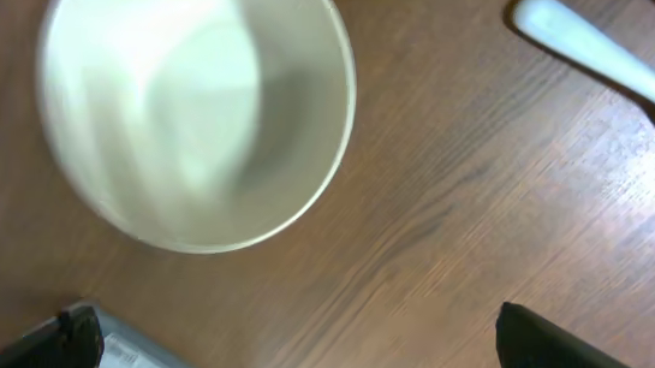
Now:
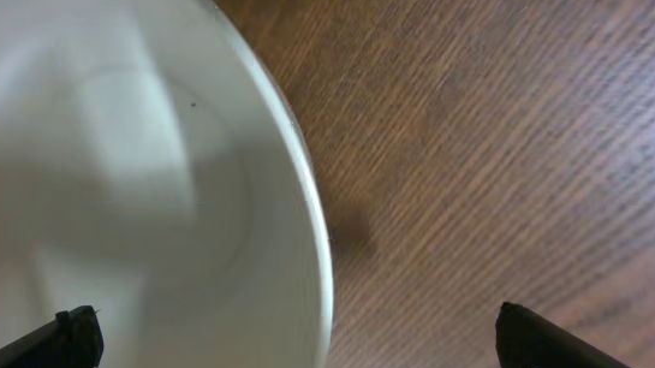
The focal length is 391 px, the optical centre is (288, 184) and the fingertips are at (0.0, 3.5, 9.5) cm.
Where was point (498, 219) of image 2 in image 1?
[426, 117]
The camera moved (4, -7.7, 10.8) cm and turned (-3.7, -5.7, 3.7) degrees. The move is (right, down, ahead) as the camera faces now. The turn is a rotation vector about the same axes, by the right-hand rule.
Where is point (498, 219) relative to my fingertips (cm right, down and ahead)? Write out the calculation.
Match in image 1: (426, 117)
Lens distortion: small
With the camera's turn undone = (426, 117) rotated by (3.7, 5.7, -3.7) degrees = (468, 77)
Shift in y = 77 - 219 = -142 px
Pixels from centre = 77 - 184 = -107 px
Depth = (focal length * move down - pixels from centre * move ahead) / shift = (391 * (-7.7) - (-107) * 10.8) / (-142) = (-3010.7 - (-1155.6)) / (-142) = -1855.1 / (-142) = 13.1 cm
Right of the camera = (x - centre x) * depth / focal length = (498 - 288) * 13.1 / 391 = 7.0 cm
Down from the camera = (y - centre y) * depth / focal length = (219 - 184) * 13.1 / 391 = 1.2 cm
Offset = (right, down, depth) - fingertips = (7.0, 1.2, 13.1) - (0.0, 3.5, 9.5) = (7.0, -2.3, 3.6) cm
Between the fingers? no
